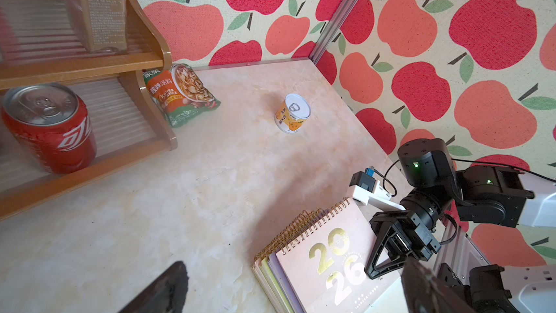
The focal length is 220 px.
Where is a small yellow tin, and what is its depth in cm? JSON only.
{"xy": [293, 117], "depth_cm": 52.1}
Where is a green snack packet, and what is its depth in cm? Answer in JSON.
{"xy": [182, 93], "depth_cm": 43.4}
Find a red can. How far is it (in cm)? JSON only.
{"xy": [51, 127], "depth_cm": 22.7}
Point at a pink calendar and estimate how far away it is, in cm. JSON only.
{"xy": [341, 297], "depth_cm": 31.1}
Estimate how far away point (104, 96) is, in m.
0.38
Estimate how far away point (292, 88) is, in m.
0.68
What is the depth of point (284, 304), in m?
0.32
